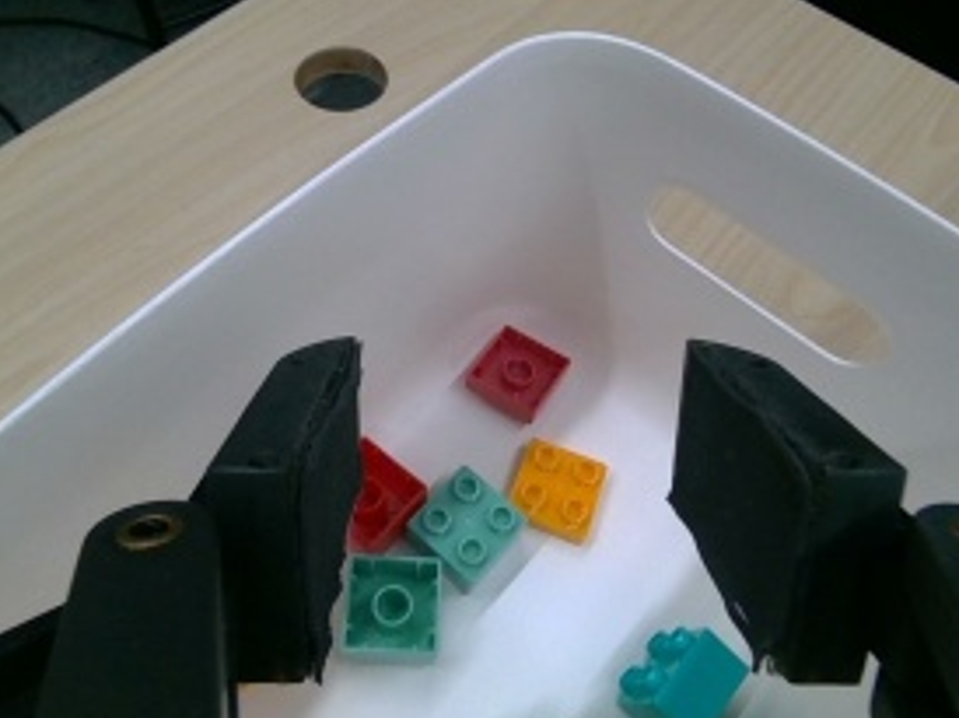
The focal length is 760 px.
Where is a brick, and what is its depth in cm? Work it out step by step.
Pixel: (470, 527)
Edge pixels: (431, 492), (498, 559)
Span in pixels = sqrt((498 - 431)**2 + (559 - 492)**2) = 95 px
Real span ~ 3.4 cm
Distance = focal length * real span / span in pixels = 760 * 3.4 / 95 = 27.2 cm
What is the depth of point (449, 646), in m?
0.270
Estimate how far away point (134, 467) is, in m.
0.184
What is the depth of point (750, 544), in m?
0.083
